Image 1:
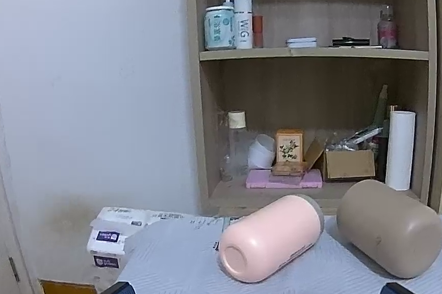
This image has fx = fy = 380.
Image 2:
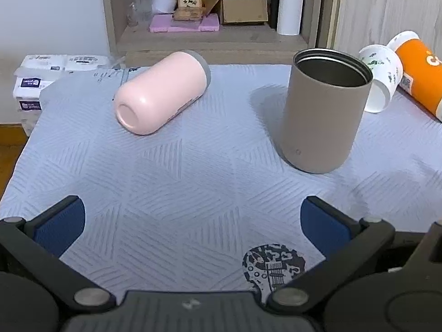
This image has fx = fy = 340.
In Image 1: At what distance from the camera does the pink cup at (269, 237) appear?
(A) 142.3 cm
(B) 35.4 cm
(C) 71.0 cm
B
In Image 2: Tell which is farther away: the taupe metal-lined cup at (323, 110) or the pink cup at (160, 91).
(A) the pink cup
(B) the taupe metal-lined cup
A
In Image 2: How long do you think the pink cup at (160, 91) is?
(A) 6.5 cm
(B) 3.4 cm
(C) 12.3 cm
C
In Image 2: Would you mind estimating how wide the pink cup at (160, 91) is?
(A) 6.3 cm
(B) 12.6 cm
A
